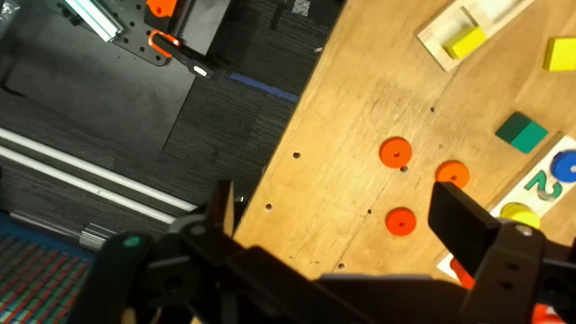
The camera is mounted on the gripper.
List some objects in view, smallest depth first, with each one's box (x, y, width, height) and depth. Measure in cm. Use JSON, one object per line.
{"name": "yellow wooden block", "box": [443, 27, 44, 32], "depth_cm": 37.2}
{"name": "green wooden block", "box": [496, 112, 52, 42], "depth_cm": 39.6}
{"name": "orange round disc", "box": [380, 137, 33, 32], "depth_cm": 43.8}
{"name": "orange round disc", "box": [385, 207, 31, 29], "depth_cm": 46.8}

